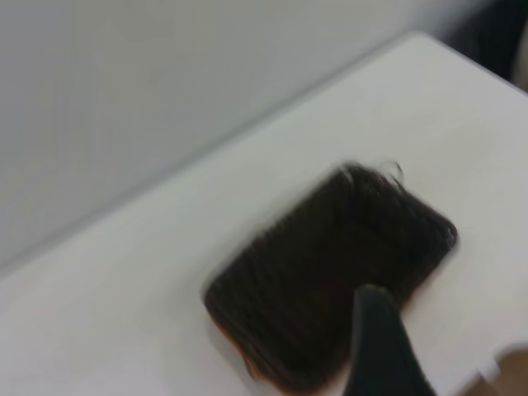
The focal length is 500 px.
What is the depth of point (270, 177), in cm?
90.5
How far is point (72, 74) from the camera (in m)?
0.66
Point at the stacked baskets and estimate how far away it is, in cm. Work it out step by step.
Location: (331, 271)
Edge pixels: (244, 357), (408, 192)
Span in the image = sqrt((408 - 244)^2 + (357 - 192)^2) = 233 px
Real span: about 31.9 cm
Distance = focal length * real span / span in the image = 500 * 31.9 / 233 = 68.5 cm
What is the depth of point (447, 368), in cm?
68.2
